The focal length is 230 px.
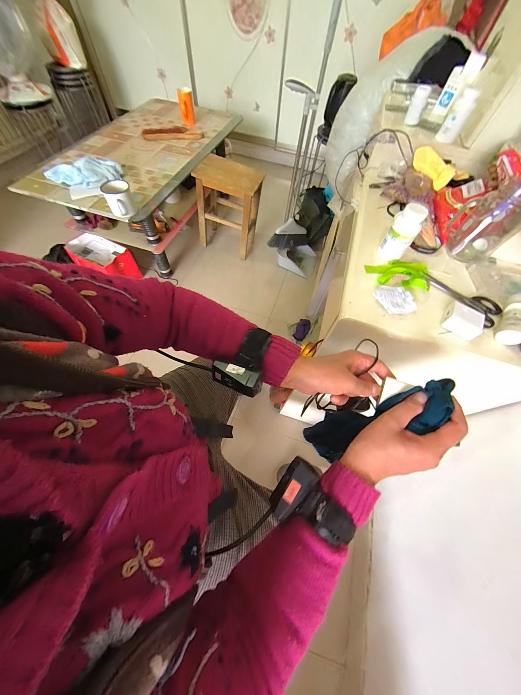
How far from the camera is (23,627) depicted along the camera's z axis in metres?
0.10

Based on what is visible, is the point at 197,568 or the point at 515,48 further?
the point at 515,48

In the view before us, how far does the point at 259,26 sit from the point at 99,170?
1.63m

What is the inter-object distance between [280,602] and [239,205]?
171.9cm

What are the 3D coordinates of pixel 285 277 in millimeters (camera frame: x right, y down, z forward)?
(170, -483, 1589)

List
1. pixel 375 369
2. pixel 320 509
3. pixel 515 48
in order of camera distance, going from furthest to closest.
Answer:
pixel 515 48 → pixel 375 369 → pixel 320 509

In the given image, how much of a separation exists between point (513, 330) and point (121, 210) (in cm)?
126.4

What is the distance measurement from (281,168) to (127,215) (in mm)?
2034

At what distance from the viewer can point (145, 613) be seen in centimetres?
14.5

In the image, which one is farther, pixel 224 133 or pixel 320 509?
pixel 224 133

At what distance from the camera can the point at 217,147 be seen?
1.36 meters

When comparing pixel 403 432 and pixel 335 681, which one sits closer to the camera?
pixel 403 432

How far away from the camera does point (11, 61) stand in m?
1.38

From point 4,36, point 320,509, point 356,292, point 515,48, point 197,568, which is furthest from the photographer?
point 4,36

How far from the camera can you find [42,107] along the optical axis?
1593mm

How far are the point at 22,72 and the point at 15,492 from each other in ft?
8.66

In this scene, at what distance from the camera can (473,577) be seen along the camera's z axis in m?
0.56

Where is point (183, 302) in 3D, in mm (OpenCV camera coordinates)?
(-104, -61, 313)

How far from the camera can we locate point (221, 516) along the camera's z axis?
1.411 ft

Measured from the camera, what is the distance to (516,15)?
0.58 meters

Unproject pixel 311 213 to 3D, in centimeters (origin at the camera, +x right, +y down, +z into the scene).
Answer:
(32.4, -84.9, 145.6)

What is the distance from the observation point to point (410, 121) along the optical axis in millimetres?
648

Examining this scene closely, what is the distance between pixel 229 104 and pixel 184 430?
2.79 metres
